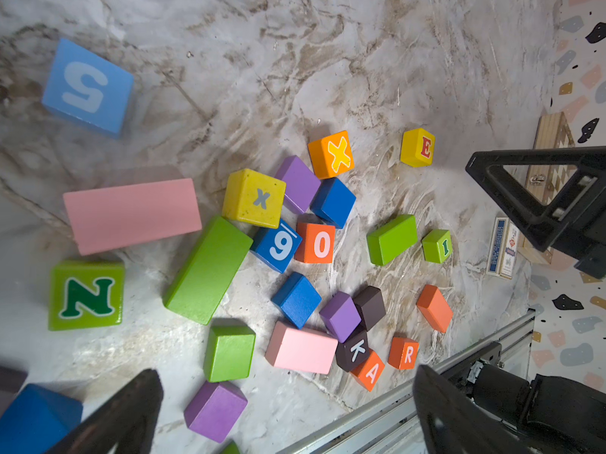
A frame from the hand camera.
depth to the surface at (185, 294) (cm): 14.8
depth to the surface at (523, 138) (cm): 47.6
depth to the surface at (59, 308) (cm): 11.2
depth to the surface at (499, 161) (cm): 20.2
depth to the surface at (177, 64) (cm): 15.2
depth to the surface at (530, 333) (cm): 61.1
